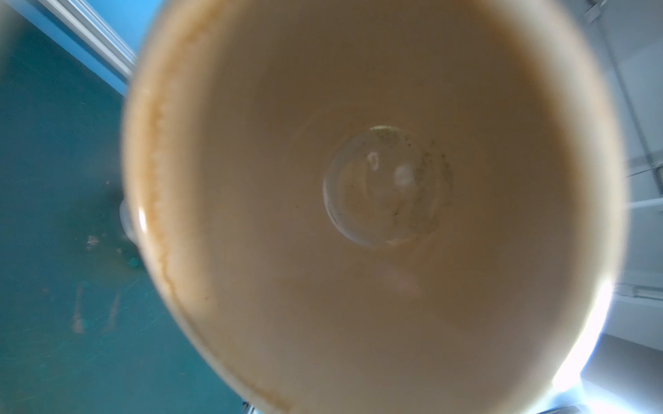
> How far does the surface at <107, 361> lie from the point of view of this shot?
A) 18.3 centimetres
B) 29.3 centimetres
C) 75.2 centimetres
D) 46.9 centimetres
B
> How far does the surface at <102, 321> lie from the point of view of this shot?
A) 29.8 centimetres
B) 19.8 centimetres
A
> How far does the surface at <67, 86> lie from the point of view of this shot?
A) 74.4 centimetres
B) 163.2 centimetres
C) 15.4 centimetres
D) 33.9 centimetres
D
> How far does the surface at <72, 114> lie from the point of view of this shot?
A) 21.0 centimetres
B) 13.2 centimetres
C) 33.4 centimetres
C
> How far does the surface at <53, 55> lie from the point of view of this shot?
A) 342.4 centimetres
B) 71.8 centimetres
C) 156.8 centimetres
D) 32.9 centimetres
D
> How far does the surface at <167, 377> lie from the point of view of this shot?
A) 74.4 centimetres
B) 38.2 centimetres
B
